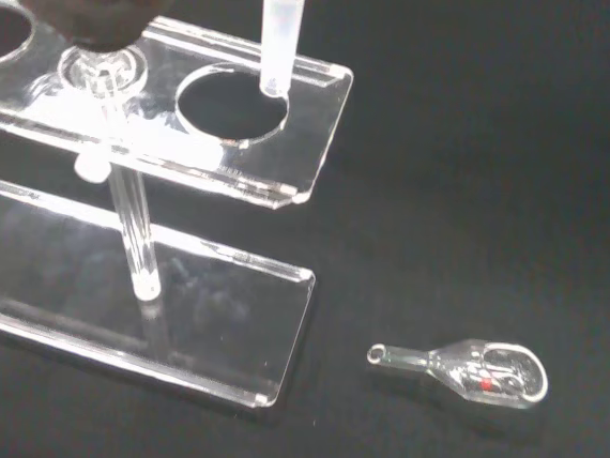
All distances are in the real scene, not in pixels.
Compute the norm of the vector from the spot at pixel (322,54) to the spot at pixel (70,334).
~12.6 inches

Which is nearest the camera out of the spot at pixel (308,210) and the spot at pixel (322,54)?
The spot at pixel (308,210)

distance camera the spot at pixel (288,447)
~14.6 inches

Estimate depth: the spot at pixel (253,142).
~10.0 inches

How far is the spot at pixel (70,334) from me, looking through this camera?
~15.7 inches

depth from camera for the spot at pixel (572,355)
~16.7 inches

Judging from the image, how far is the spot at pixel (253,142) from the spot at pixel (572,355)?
~11.0 inches

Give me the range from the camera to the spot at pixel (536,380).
~15.7 inches

